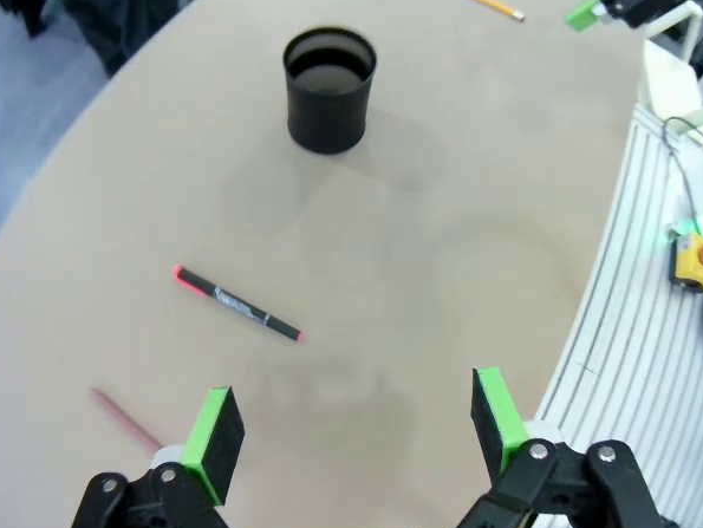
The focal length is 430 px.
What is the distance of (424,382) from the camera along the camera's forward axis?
37.5cm

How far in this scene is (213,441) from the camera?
0.11 metres

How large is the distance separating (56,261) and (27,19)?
226.6cm

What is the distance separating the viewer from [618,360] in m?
0.53

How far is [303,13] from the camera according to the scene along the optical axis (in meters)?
0.48

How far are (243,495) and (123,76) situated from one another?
493 millimetres

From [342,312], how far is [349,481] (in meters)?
0.15

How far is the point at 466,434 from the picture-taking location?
0.36 meters

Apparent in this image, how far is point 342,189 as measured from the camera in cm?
42.1

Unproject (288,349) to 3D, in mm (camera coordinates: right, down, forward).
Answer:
(-56, 76, 376)

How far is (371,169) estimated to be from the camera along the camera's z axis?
0.43 m

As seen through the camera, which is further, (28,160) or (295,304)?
(28,160)

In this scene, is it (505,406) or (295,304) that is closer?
(505,406)

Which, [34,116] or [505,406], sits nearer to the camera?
[505,406]

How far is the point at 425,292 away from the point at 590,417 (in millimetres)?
338

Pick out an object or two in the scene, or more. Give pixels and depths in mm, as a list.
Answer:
- slim pinkish pen (124, 418): 343 mm

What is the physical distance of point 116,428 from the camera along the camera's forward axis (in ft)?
1.12

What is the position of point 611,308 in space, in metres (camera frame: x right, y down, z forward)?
(0.385, 0.065, 0.551)
